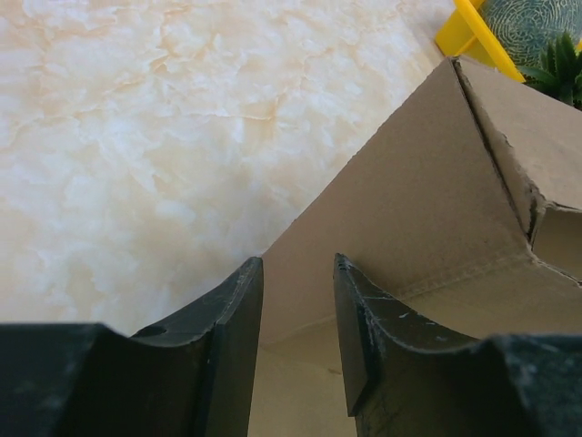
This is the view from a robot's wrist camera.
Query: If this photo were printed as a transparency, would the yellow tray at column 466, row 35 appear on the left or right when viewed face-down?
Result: Left
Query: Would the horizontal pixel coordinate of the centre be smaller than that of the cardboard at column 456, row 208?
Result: Yes
